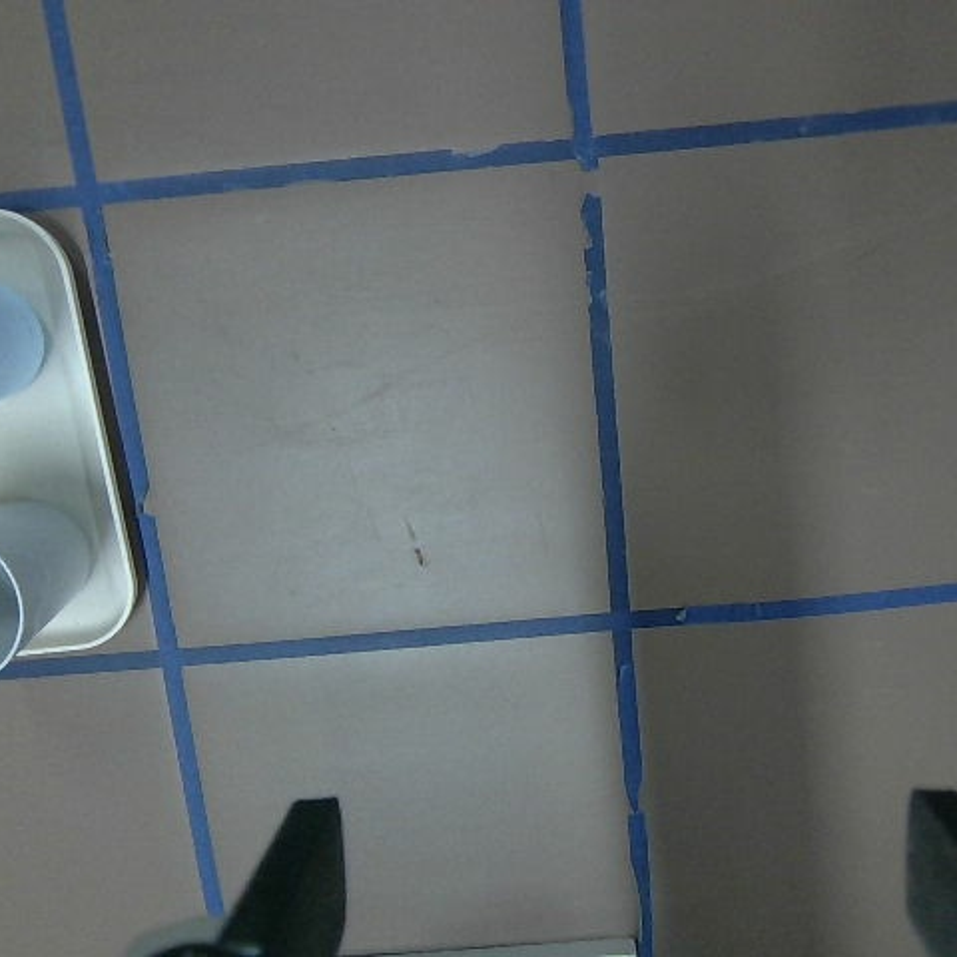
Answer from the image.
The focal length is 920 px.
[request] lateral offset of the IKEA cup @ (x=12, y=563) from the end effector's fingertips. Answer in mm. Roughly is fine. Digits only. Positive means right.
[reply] -247
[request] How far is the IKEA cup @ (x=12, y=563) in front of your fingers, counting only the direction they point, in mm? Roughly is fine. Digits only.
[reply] 240
